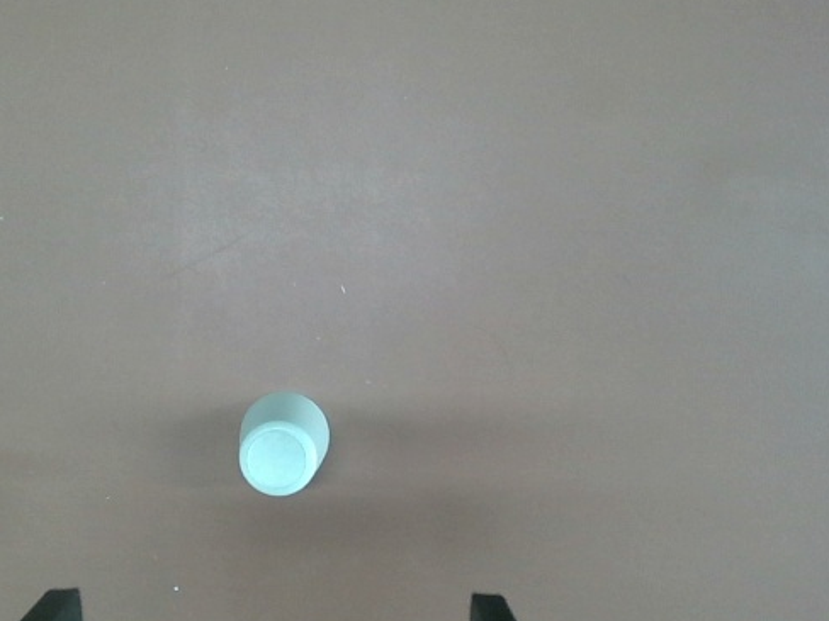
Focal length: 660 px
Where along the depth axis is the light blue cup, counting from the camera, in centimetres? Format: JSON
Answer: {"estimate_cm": 47.5}
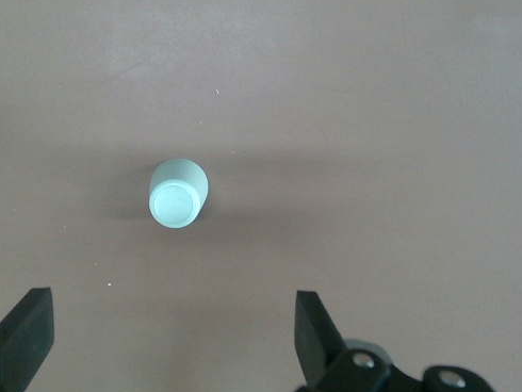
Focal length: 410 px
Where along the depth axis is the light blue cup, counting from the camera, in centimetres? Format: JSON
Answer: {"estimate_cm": 45.6}
